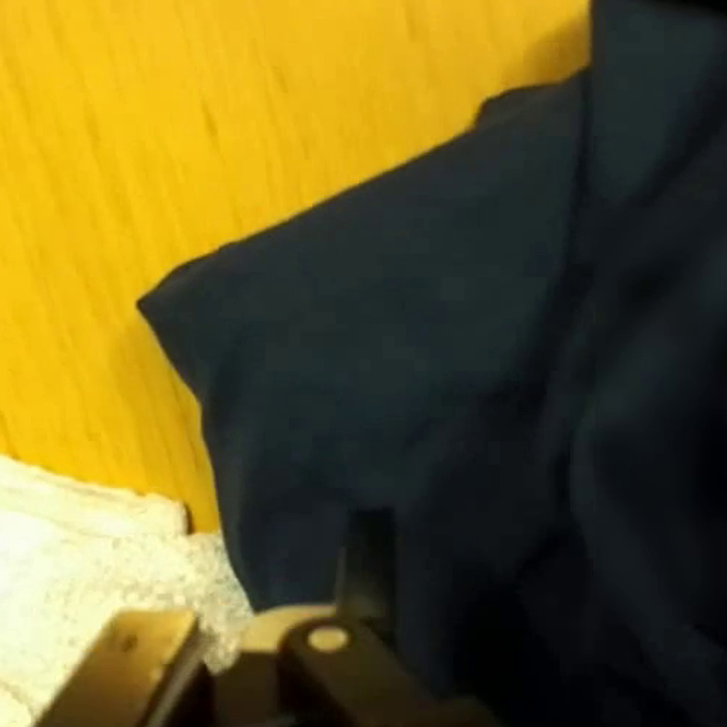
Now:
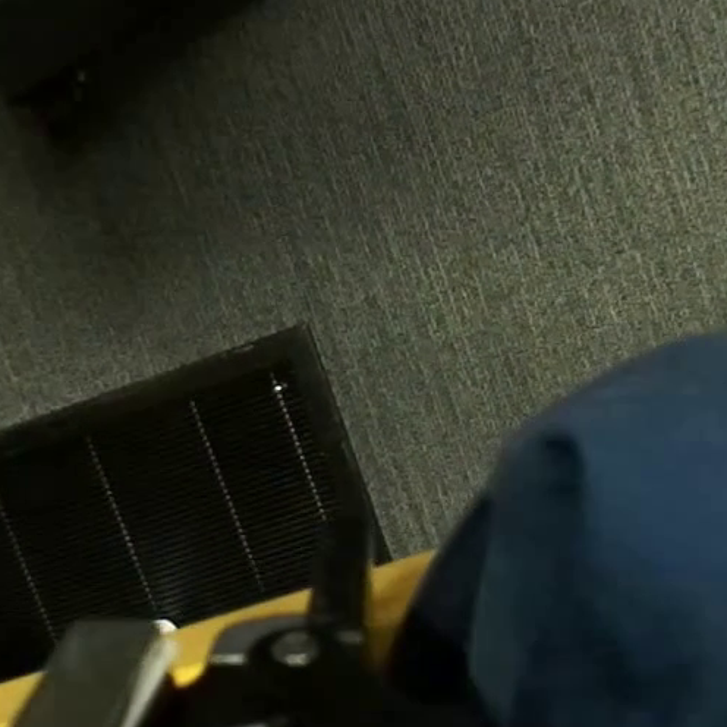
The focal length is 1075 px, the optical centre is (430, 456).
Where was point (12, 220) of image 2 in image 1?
out of view
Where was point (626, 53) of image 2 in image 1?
out of view
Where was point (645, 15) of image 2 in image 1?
out of view
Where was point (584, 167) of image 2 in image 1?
out of view
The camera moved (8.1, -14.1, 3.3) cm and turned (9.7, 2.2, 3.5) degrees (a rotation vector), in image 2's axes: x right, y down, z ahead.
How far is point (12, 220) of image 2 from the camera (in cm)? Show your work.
Same point in image 1: out of view, so can't triangulate
Depth by eye: about 94.5 cm
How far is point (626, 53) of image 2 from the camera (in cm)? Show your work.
Same point in image 1: out of view, so can't triangulate
Depth by eye: about 88.3 cm
